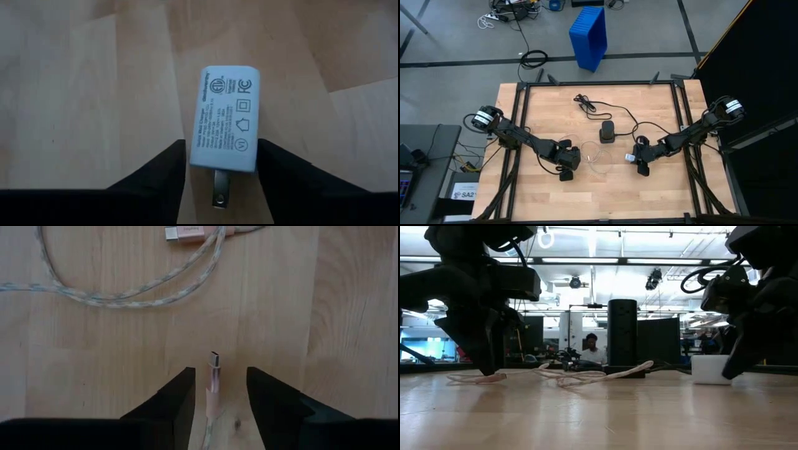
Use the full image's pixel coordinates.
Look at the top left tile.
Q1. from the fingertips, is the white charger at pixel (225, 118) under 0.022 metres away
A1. No

